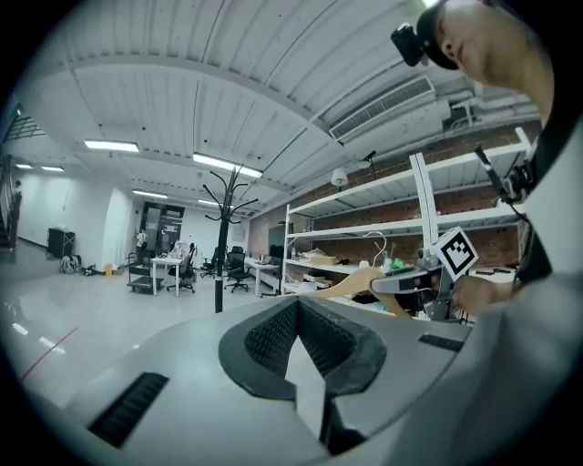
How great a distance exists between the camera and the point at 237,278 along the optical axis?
3302 mm

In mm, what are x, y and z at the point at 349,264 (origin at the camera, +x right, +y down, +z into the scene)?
(734, 436, 1700)

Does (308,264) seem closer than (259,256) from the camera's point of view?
Yes

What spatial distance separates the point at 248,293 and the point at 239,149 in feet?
10.647

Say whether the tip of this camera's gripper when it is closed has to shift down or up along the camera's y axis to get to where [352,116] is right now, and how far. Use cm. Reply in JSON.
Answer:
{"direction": "up", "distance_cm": 136.5}

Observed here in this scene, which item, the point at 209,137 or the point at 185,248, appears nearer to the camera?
the point at 209,137

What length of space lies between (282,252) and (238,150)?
2.220m

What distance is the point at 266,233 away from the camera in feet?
15.383

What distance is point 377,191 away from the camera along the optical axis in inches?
52.95

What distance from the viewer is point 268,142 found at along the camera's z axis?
6.624ft

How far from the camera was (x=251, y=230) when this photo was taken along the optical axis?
19.427ft

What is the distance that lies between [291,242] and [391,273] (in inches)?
87.32

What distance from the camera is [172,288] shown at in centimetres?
252.3

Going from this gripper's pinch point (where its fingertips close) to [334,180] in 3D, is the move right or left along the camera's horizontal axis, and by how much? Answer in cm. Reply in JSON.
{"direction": "right", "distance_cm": 52.7}

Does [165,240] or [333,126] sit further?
[165,240]

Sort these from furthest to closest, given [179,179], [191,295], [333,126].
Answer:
[179,179]
[191,295]
[333,126]

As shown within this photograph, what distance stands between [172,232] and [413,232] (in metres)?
7.259

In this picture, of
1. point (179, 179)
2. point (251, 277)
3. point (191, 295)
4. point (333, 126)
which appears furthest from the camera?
point (251, 277)

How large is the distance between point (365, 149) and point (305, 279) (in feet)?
7.408

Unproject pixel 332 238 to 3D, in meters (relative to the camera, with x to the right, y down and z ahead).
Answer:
(0.658, 0.115, 2.285)

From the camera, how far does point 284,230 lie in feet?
9.754

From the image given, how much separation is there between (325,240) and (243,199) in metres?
3.666

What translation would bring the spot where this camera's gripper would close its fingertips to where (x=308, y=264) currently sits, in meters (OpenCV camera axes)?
(0.192, 0.391, 1.685)

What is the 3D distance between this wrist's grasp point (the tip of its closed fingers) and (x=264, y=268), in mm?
3317

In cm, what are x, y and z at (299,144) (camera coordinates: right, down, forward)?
(9.7, -145.1, 205.7)

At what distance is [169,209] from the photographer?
459.8 cm

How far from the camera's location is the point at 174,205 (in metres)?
4.669
